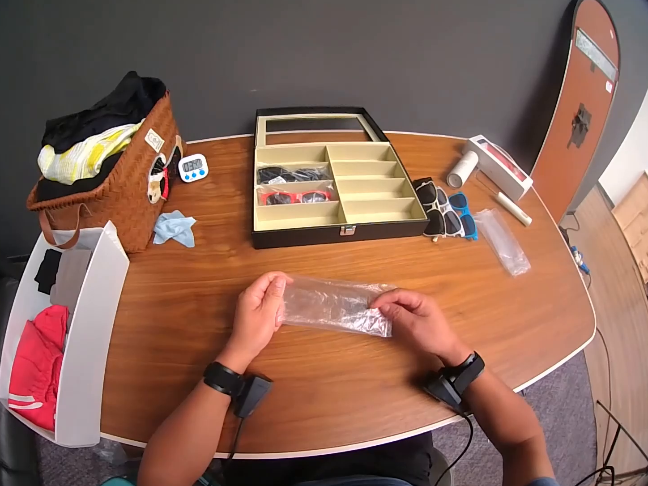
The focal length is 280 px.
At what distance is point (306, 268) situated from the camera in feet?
1.588

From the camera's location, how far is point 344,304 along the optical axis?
14.96 inches

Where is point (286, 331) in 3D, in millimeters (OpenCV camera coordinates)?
(-58, 140, 418)

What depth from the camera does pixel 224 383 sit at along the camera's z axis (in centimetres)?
31.6

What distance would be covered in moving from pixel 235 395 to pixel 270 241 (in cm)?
26.9

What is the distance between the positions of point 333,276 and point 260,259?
0.438 feet

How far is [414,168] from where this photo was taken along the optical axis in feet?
2.197

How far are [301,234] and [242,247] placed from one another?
4.52 inches

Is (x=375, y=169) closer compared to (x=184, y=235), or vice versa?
(x=184, y=235)

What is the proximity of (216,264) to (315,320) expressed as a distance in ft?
0.713

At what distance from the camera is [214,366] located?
1.057ft

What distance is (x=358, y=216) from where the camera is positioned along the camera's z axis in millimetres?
494

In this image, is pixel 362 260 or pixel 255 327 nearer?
pixel 255 327

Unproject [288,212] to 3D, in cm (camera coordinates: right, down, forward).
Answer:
(-6.8, -5.7, 52.1)

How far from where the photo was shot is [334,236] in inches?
19.58

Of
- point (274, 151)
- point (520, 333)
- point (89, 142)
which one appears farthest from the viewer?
point (274, 151)

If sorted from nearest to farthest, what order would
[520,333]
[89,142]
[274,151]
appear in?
[89,142] < [520,333] < [274,151]

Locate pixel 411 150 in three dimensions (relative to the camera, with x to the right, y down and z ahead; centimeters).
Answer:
(24.6, -25.5, 71.5)

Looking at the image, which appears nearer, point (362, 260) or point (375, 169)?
point (362, 260)

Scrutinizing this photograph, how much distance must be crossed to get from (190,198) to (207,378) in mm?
391

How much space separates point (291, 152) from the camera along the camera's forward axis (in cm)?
60.0

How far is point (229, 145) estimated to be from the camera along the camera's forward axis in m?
0.652

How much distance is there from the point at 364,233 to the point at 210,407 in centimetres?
39.1
